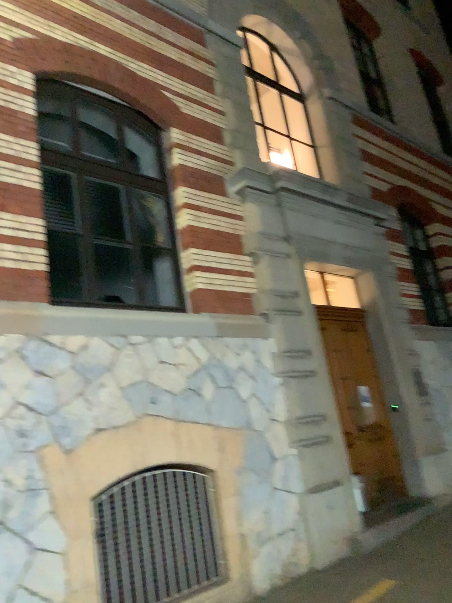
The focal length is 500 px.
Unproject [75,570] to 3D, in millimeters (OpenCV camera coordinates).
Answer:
(-1083, 1990, 3641)

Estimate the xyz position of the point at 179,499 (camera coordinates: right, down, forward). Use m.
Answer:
(-0.41, 1.84, 4.53)

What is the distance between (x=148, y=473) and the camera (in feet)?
14.5

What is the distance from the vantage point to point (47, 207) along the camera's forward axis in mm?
4531

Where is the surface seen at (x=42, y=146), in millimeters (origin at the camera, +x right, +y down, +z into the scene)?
(-1690, -1379, 4656)

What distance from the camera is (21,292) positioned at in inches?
164

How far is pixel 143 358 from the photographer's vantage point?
4.67 metres

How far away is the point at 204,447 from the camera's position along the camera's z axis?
480 cm

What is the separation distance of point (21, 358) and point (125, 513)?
5.08 feet

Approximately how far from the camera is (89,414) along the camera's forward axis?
4.12 m

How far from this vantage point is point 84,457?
3.98m

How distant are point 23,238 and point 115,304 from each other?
100cm

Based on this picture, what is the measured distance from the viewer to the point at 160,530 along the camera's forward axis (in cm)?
431

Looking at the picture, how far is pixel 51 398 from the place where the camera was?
13.0 feet
